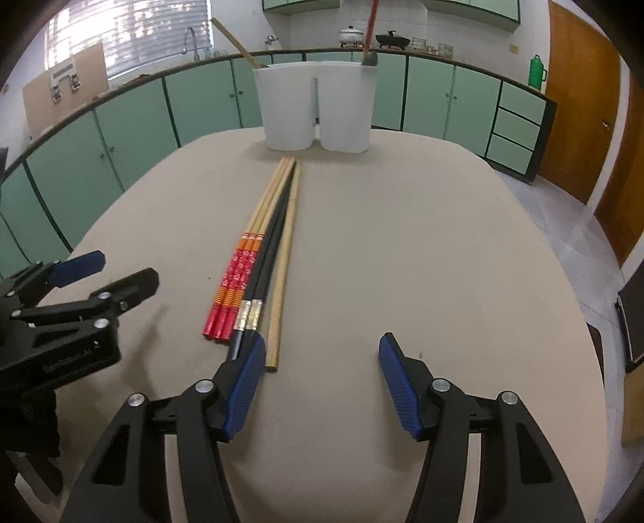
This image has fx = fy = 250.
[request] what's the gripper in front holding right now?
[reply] nothing, it's open and empty
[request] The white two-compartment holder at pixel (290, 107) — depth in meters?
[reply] About 0.252 meters
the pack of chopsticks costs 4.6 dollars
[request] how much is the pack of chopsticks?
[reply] the pack of chopsticks costs 4.6 dollars.
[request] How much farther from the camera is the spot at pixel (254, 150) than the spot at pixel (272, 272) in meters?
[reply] About 0.154 meters
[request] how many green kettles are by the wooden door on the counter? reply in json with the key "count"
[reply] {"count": 1}
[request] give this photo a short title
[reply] robot gripper in a green kitchen
